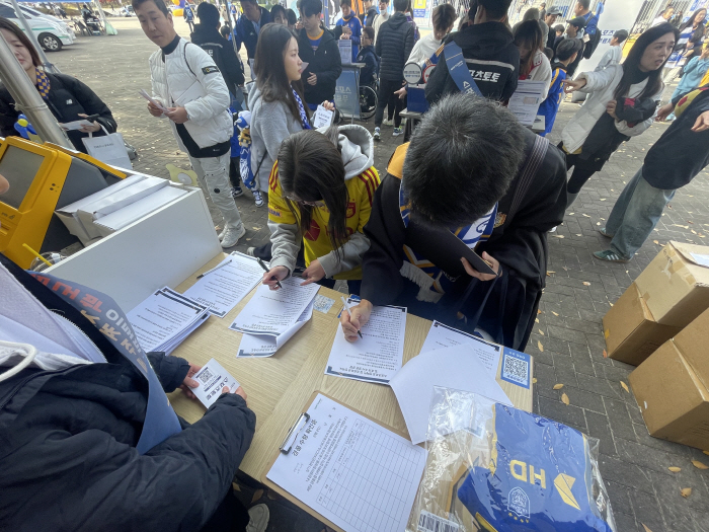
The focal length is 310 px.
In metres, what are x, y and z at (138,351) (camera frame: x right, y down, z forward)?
(-0.56, 0.22, 0.80)

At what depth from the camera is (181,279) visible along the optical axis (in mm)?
1555

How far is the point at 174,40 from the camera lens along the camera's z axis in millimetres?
2275

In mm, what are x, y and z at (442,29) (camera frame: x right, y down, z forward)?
(1128, -3038, 3945)

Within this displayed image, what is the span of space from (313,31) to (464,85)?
9.08ft

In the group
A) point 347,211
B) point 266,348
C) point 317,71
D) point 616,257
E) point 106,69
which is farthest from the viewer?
point 106,69

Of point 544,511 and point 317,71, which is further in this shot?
point 317,71

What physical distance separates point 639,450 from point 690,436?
0.28m

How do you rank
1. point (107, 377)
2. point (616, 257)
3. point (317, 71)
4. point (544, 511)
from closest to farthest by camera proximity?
point (544, 511), point (107, 377), point (616, 257), point (317, 71)

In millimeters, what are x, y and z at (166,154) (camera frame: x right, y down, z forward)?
(-3118, -1849, 5086)

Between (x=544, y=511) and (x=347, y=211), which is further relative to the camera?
(x=347, y=211)

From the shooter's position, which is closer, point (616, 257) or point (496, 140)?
point (496, 140)

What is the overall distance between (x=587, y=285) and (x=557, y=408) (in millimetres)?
1488

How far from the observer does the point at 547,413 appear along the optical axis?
6.49 feet

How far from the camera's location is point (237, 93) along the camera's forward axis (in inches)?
185

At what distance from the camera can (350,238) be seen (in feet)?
5.43

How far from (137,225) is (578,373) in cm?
287

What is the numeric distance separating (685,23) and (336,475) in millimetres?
12884

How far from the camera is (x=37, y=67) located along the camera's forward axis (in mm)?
2525

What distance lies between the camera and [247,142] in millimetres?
2738

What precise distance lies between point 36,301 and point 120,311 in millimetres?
156

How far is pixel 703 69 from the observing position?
5273mm

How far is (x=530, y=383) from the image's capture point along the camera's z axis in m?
1.09
